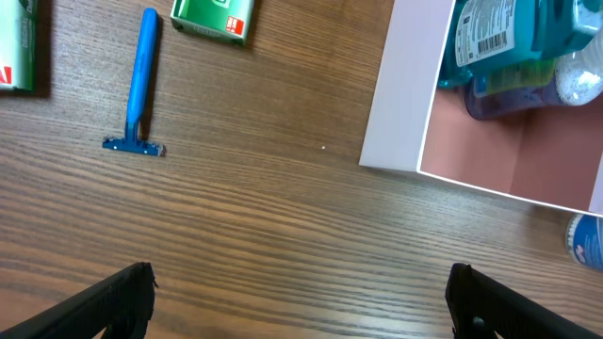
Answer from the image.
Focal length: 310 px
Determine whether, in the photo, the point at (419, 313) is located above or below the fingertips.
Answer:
The point at (419, 313) appears below the fingertips in the photo.
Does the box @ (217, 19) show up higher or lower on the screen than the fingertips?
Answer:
The box @ (217, 19) is higher in the camera image.
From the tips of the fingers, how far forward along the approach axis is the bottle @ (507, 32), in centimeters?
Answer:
17.1 centimeters from the fingertips.
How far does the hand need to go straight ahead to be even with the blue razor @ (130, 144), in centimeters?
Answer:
Around 15.2 centimeters forward.
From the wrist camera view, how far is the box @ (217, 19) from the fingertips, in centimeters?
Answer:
That's about 21.2 centimeters.
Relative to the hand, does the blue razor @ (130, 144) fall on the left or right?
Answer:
That's left.
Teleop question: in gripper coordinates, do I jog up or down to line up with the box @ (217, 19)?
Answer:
It's up in the gripper's frame.
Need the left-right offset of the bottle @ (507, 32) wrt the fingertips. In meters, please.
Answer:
Something like 0.150 meters to the right.
